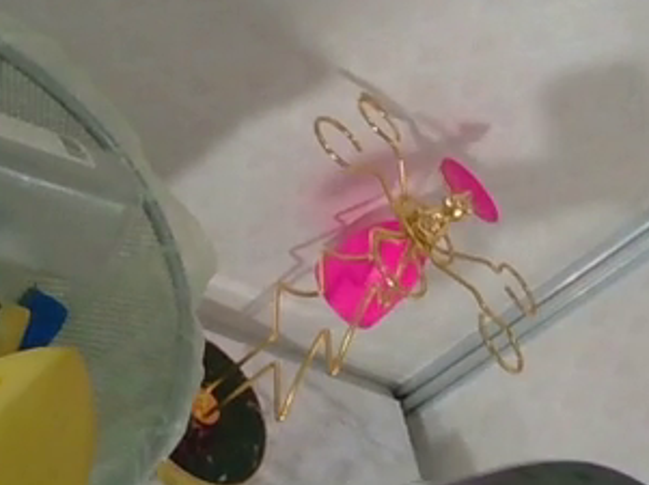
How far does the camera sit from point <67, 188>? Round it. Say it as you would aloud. Forty centimetres.
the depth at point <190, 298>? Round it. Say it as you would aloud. Forty-two centimetres.
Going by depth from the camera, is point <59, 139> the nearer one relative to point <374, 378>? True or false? True.
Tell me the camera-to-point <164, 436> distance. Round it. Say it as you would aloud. Thirty-six centimetres.
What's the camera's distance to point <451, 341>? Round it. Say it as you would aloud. One hundred seven centimetres.
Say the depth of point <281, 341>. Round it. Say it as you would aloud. Ninety-eight centimetres.
